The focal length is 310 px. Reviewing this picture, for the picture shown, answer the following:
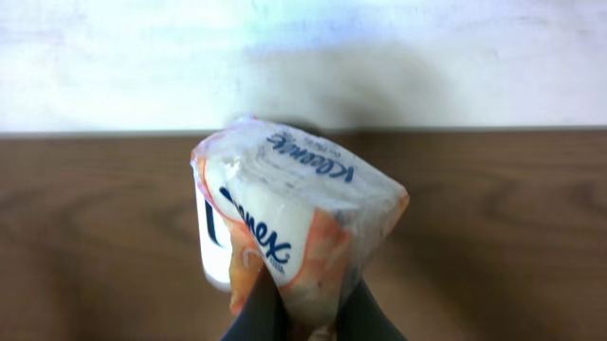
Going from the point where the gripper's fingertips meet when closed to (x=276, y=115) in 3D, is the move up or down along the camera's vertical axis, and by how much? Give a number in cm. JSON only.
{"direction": "up", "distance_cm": 9.2}

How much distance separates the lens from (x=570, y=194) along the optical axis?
31.3 cm

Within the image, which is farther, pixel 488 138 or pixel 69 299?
pixel 488 138

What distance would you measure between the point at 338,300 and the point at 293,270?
0.54 inches

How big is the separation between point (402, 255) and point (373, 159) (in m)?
0.106

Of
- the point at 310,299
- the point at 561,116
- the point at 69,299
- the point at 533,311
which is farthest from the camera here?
the point at 561,116

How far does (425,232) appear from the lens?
30.4 centimetres

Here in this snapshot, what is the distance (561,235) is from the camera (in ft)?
0.973

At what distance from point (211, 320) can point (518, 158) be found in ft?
1.169

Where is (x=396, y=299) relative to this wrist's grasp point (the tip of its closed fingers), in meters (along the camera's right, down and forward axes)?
(0.088, 0.085, 0.185)

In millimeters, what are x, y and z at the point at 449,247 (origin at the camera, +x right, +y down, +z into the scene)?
(144, 76, 297)

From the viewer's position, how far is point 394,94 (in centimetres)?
29.5

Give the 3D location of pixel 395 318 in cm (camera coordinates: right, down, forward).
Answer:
(8.4, 13.4, 27.3)

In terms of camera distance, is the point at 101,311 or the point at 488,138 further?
the point at 488,138

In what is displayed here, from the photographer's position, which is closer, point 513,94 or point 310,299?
point 310,299

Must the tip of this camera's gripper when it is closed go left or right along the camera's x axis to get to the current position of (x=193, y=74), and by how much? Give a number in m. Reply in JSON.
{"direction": "left", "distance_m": 0.096}

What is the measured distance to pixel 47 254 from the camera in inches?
12.35

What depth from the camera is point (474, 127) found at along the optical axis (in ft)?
1.126

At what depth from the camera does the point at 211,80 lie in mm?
280

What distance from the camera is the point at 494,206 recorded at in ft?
1.023

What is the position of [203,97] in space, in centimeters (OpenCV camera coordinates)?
(-9.5, -7.1, 30.0)

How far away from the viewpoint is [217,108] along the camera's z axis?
315mm

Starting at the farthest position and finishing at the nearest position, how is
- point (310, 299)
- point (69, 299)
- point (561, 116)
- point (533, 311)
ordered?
point (561, 116) > point (69, 299) > point (533, 311) > point (310, 299)

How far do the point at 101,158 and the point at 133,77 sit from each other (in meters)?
0.136

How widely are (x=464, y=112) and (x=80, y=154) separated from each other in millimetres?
437

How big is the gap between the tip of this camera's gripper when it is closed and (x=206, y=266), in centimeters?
16.9

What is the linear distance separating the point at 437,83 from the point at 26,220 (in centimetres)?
44.8
